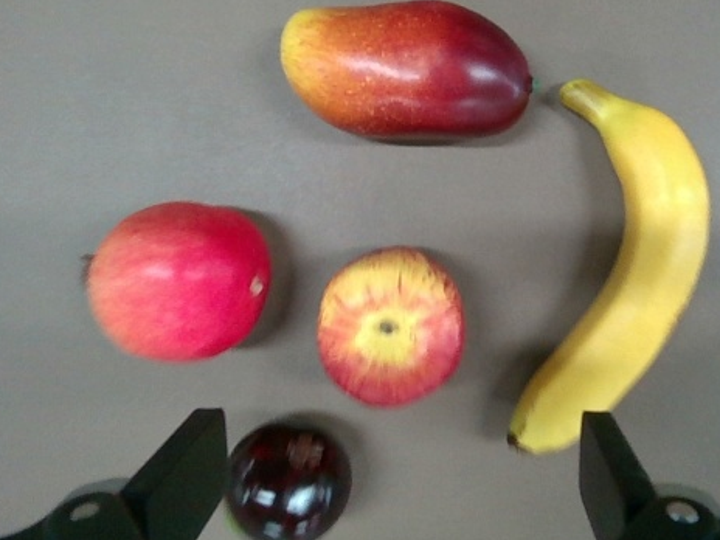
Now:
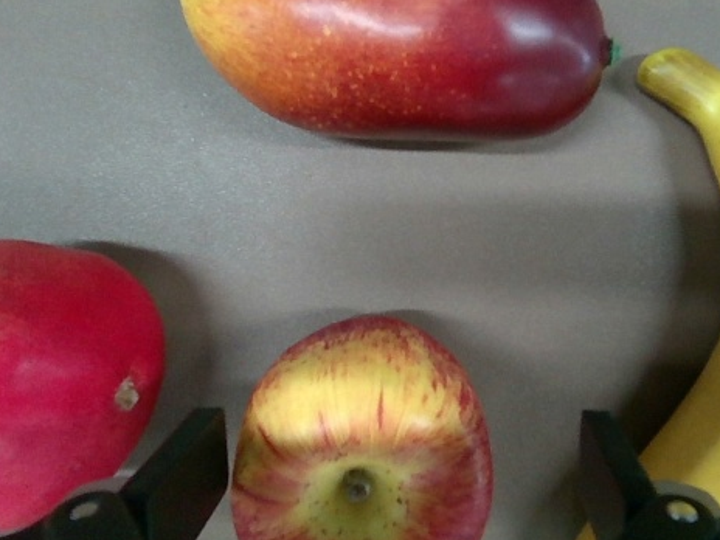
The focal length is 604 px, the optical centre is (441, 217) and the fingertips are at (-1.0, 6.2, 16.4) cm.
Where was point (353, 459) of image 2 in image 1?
[385, 310]
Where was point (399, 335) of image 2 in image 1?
[410, 251]
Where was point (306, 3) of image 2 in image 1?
[356, 64]
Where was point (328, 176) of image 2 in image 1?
[366, 163]
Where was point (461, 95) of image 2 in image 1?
[443, 112]
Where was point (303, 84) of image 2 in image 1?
[354, 108]
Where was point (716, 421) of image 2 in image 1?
[604, 306]
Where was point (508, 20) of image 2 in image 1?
[468, 70]
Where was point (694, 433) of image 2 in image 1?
[592, 315]
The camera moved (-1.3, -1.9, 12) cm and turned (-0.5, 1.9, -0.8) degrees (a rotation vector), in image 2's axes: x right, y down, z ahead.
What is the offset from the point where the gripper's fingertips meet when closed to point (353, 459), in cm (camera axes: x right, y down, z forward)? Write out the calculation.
Match in image 1: (385, 310)
Lens distortion: small
With the camera's turn undone = (385, 310) rotated by (0.5, -1.9, 0.8) degrees = (364, 304)
Disparity in y = 304 - 459 = -155 px
Pixels from centre = 304 - 217 = 87 px
Depth = (focal length * move down - pixels from centre * move ahead) / disparity = (604 * (-1.9) - 87 * 12) / (-155) = (-1147.6 - 1044) / (-155) = -2191.6 / (-155) = 14.1 cm
Right of the camera = (x - centre x) * depth / focal length = (353 - 441) * 14.1 / 604 = -2.1 cm
Down from the camera = (y - centre y) * depth / focal length = (459 - 217) * 14.1 / 604 = 5.6 cm
Offset = (right, down, depth) - fingertips = (-2.1, 5.6, 14.1) - (-1.0, 6.2, 16.4) = (-1.1, -0.6, -2.3) cm
Would closing now pinch that exact spot? yes
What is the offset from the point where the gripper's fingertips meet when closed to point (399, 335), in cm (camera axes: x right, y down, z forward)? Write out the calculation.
Match in image 1: (410, 251)
Lens distortion: small
With the camera's turn undone = (410, 251) rotated by (0.5, -1.9, 0.8) degrees = (389, 245)
Disparity in y = 245 - 335 = -90 px
Pixels from centre = 245 - 217 = 28 px
Depth = (focal length * move down - pixels from centre * move ahead) / disparity = (604 * (-1.9) - 28 * 12) / (-90) = (-1147.6 - 336) / (-90) = -1483.6 / (-90) = 16.5 cm
Right of the camera = (x - centre x) * depth / focal length = (399 - 441) * 16.5 / 604 = -1.1 cm
Down from the camera = (y - centre y) * depth / focal length = (335 - 217) * 16.5 / 604 = 3.2 cm
Offset = (right, down, depth) - fingertips = (-1.1, 3.2, 16.5) - (-1.0, 6.2, 16.4) = (-0.1, -3.0, 0.1) cm
Would closing now pinch that exact spot? no
